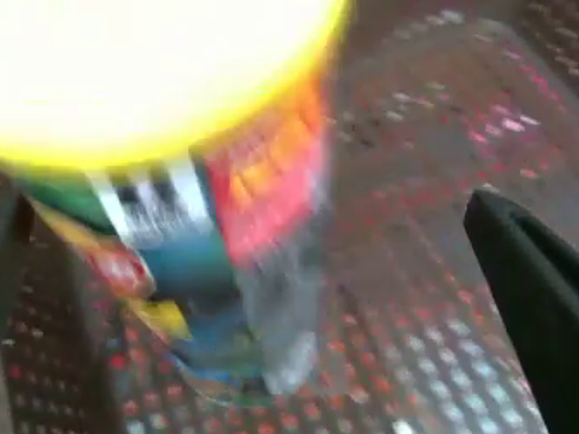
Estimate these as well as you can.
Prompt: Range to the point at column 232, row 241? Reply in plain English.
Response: Somewhere near 4.2 inches.

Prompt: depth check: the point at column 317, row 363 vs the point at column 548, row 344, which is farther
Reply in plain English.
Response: Farther: the point at column 317, row 363

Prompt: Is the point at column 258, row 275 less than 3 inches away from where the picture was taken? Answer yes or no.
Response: No.

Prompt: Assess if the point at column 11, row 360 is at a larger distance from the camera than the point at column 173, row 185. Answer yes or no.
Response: Yes.

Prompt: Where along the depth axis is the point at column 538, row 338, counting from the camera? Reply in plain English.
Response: It's 3.8 inches away.

